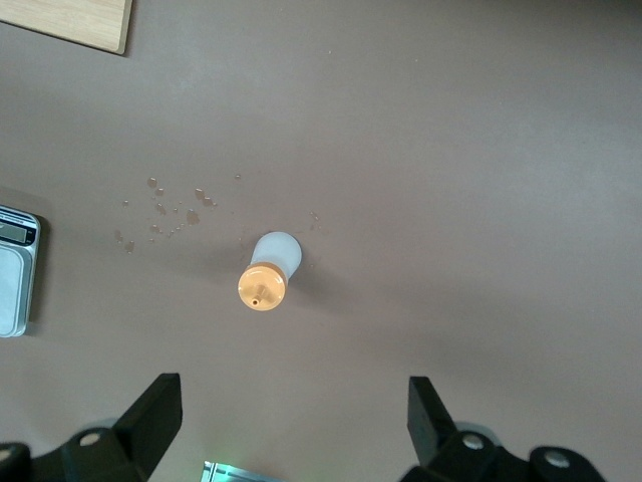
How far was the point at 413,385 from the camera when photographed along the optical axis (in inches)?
5.36

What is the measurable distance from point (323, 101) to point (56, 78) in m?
0.385

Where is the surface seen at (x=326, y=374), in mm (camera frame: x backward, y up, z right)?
(-631, -213, 5)

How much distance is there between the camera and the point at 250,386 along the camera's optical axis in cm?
64.1

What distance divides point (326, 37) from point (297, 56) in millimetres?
47

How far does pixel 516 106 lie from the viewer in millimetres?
538

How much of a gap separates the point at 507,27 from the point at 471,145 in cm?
15.9

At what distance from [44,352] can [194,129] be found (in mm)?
453

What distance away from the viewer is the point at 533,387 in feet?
2.042

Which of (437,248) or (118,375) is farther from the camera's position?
(118,375)

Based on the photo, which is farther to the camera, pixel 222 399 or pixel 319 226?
pixel 222 399

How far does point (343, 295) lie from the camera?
1.977 ft

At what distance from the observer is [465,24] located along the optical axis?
0.520 m

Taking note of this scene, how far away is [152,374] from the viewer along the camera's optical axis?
2.107 ft

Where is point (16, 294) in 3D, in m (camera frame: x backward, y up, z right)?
(-0.583, -0.079, -0.465)

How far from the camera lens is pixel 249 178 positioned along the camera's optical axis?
1.873 ft

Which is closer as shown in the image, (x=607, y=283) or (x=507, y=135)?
(x=507, y=135)

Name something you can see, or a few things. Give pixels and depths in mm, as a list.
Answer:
- bottle (269, 269): 433 mm
